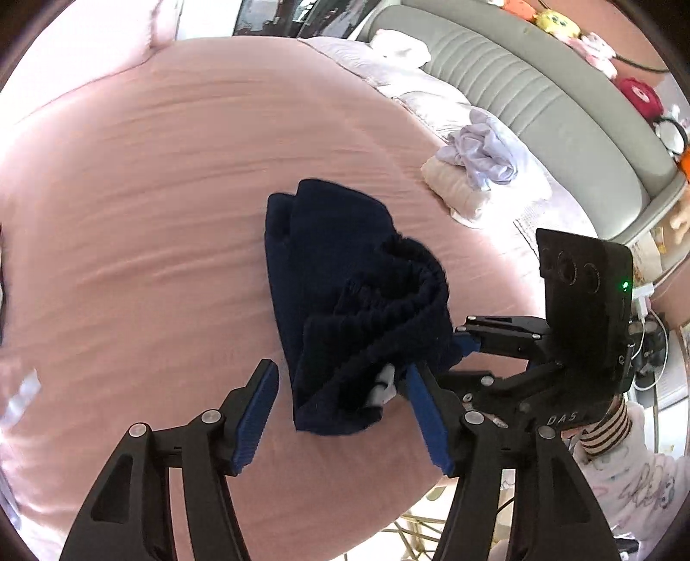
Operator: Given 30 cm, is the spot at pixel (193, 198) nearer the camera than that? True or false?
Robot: true
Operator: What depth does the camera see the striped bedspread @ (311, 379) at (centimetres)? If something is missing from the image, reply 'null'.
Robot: null
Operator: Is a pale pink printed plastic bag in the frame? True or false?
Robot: false
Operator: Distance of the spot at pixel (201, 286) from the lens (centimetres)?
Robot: ~17.4 cm
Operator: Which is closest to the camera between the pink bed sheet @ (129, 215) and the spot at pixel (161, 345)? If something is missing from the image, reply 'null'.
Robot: the spot at pixel (161, 345)
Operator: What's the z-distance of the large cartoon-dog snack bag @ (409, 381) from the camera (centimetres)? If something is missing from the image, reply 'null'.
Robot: null
